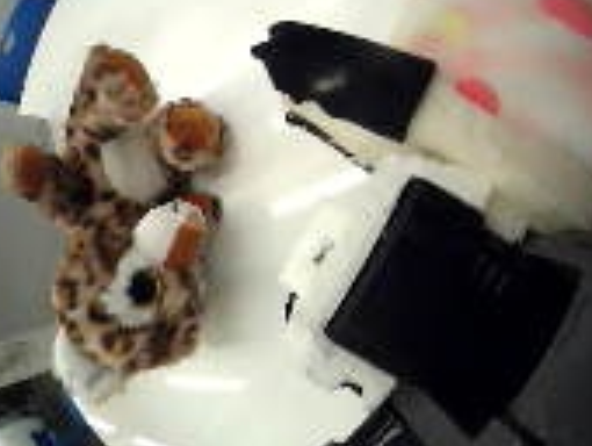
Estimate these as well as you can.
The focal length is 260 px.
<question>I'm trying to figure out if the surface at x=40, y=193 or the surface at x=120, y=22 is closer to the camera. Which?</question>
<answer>The surface at x=40, y=193</answer>
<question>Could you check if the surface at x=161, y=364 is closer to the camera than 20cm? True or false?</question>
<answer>True</answer>
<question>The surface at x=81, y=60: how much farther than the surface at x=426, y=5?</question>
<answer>~14.3cm</answer>
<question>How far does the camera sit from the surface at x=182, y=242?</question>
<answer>~11.3cm</answer>
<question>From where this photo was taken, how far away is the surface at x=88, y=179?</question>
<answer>~10.8cm</answer>
